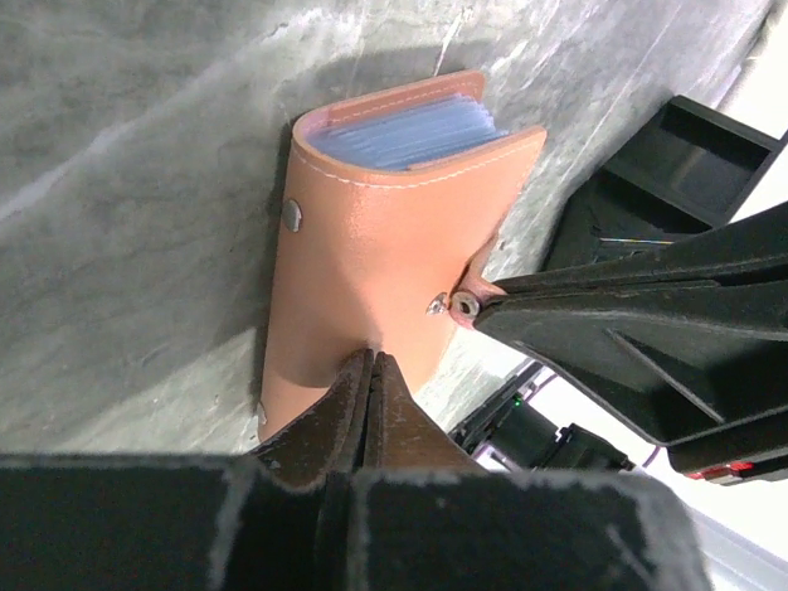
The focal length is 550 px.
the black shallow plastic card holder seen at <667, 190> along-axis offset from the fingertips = 16.5 cm
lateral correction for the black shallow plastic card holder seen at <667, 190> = right
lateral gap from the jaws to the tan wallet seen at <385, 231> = right 0.4 cm
